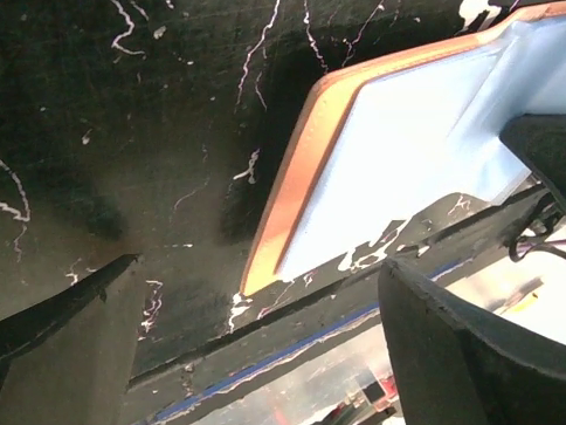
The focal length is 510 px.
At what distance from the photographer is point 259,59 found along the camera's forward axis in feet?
0.383

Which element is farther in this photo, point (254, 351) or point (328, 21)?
point (254, 351)

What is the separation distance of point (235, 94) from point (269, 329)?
202 millimetres

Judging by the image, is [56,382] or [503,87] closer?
[56,382]

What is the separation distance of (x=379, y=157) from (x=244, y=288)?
6.9cm

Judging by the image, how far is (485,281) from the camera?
56.5cm

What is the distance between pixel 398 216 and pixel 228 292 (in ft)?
0.259

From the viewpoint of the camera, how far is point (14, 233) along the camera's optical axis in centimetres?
12.0

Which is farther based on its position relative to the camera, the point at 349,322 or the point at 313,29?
the point at 349,322

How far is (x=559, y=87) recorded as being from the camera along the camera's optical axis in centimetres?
19.7

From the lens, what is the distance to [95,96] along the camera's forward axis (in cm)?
10.1

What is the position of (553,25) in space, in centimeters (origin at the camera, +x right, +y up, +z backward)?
(8.8, 6.1, -16.5)

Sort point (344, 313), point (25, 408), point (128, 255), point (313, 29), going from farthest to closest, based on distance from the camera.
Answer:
1. point (344, 313)
2. point (128, 255)
3. point (313, 29)
4. point (25, 408)

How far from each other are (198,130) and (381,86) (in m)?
0.049

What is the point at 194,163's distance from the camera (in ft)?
0.442

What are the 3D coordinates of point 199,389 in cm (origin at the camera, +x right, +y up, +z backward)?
(-5.3, -11.1, -31.8)

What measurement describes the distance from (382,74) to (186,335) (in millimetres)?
154

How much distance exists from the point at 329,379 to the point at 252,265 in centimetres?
41.5

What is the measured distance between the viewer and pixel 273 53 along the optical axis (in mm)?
118

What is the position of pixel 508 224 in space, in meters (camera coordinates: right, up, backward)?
(0.178, -0.009, -0.407)

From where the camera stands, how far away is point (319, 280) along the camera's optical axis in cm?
26.7

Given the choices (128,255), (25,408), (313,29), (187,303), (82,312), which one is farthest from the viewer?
(187,303)

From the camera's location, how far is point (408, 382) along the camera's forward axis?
0.384 ft
